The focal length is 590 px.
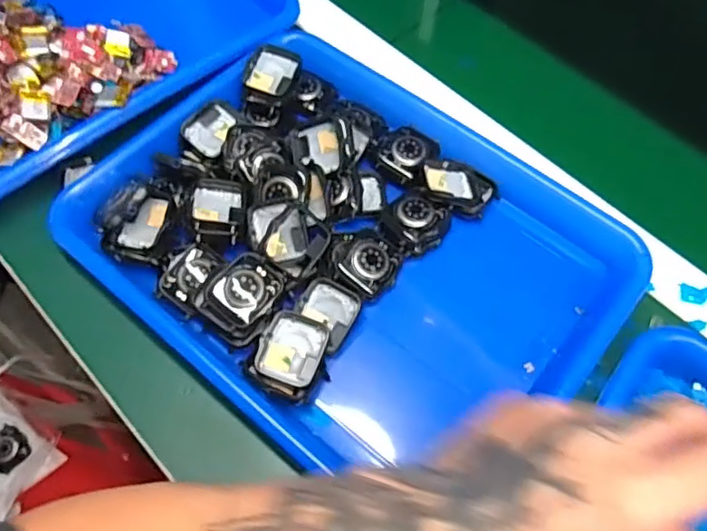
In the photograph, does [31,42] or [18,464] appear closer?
[31,42]

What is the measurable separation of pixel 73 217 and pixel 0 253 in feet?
0.196

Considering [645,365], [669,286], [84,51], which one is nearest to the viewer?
[645,365]

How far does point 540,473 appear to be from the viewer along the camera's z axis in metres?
0.209

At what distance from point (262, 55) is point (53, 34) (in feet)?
0.505

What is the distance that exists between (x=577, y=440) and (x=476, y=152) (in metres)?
0.271

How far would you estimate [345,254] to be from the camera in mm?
382

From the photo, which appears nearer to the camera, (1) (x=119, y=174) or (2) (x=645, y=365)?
(2) (x=645, y=365)

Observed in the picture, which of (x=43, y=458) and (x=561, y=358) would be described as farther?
(x=43, y=458)

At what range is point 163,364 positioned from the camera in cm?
37.9

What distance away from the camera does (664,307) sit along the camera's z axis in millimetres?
392

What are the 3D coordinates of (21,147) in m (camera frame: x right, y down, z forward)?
(-0.238, -0.085, 0.426)

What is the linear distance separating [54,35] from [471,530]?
17.35 inches

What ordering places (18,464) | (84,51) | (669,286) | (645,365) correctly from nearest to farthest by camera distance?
1. (645,365)
2. (669,286)
3. (84,51)
4. (18,464)

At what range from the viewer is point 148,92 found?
427 mm

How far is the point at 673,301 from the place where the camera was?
393 millimetres

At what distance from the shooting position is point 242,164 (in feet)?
1.326

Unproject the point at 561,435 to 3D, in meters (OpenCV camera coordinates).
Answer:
(0.077, 0.063, 0.217)

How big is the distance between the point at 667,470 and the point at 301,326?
215mm

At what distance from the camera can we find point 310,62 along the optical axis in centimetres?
45.9

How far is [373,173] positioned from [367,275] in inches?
3.41

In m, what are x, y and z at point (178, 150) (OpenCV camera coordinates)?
(-0.126, -0.083, 0.427)

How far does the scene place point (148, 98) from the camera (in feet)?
1.402
